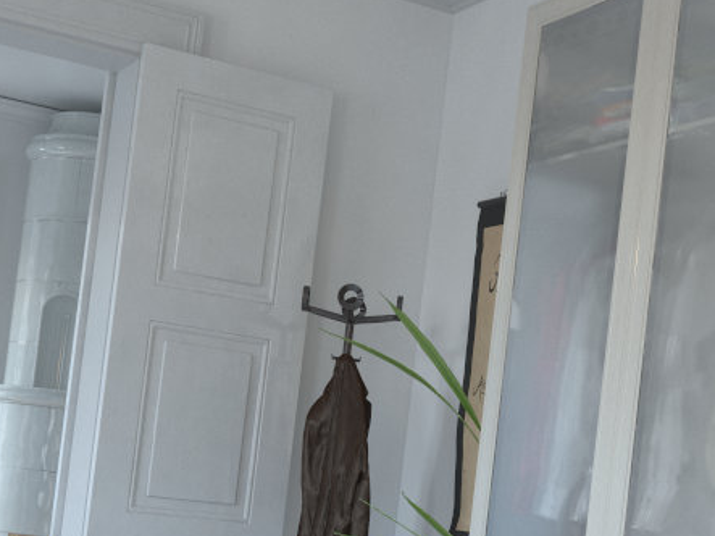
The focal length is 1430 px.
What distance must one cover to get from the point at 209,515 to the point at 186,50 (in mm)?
1493

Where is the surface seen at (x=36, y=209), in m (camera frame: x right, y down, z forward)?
(-1.60, -0.29, 7.16)

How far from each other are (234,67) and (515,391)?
1953 mm

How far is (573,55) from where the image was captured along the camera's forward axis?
6.33 metres

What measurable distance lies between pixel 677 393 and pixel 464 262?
885mm

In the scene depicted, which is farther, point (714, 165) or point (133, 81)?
point (714, 165)

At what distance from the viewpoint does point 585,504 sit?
543 centimetres

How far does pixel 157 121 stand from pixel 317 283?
775 mm

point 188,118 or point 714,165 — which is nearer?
point 188,118

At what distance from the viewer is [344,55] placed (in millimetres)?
5007

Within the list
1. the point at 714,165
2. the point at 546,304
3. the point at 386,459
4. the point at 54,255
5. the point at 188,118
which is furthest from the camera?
the point at 54,255

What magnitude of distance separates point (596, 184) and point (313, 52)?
1574 millimetres

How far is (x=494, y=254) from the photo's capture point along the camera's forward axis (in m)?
4.63

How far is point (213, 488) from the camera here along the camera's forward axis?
4.55 m

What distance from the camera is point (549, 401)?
5632 millimetres

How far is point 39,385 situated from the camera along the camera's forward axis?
7011 millimetres

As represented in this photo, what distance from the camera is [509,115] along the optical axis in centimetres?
478

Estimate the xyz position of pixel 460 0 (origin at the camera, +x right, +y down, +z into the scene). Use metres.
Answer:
(0.36, -0.92, 5.13)

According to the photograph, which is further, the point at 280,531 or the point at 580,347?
the point at 580,347

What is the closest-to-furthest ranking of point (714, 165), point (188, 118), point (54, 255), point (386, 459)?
point (188, 118) < point (386, 459) < point (714, 165) < point (54, 255)

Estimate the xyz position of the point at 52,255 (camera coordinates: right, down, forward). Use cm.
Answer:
(-150, -6, 706)

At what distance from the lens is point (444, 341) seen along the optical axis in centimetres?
488

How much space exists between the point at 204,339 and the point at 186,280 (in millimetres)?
198
